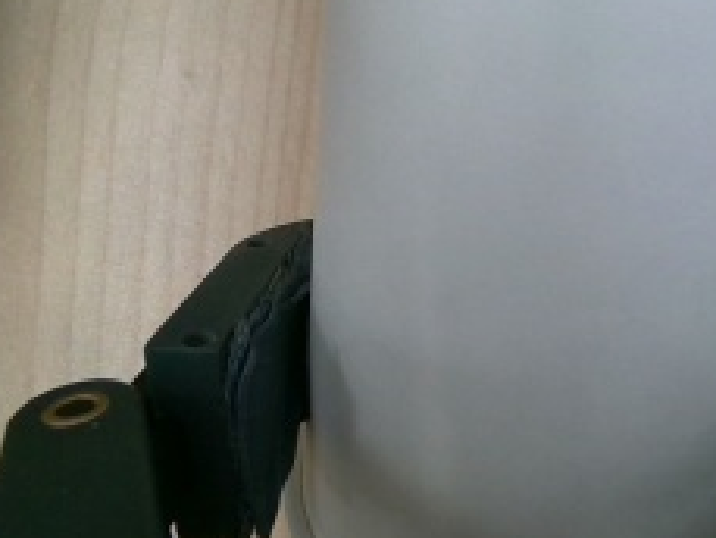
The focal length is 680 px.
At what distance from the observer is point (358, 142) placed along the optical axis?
0.230 feet

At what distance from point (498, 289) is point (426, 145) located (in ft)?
0.049

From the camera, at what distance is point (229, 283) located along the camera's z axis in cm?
8.7

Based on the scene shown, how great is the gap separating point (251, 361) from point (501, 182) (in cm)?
3.4

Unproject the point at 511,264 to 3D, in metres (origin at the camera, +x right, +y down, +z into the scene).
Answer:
(0.014, 0.000, 0.061)

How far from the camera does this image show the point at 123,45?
0.555ft

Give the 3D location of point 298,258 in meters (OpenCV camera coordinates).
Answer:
(-0.008, -0.002, 0.095)

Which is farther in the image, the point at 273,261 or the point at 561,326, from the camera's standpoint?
the point at 273,261

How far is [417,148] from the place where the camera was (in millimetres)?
64

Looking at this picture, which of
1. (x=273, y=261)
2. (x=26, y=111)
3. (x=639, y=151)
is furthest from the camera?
(x=26, y=111)

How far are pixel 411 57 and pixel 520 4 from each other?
0.038 ft

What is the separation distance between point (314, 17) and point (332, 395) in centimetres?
11.8

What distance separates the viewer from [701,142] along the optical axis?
54mm

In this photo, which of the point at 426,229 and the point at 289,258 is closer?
the point at 426,229

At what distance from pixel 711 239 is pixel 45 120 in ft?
0.499

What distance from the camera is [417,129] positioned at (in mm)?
63

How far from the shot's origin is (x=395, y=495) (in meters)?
0.077

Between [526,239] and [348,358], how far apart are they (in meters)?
0.027

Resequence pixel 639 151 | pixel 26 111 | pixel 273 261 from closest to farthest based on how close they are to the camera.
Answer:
pixel 639 151, pixel 273 261, pixel 26 111

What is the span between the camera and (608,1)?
5.1 cm

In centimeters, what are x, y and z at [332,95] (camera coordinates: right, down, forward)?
(-0.2, -1.8, 7.3)

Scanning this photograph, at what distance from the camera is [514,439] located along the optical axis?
66mm

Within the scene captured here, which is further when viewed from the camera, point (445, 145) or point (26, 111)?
point (26, 111)
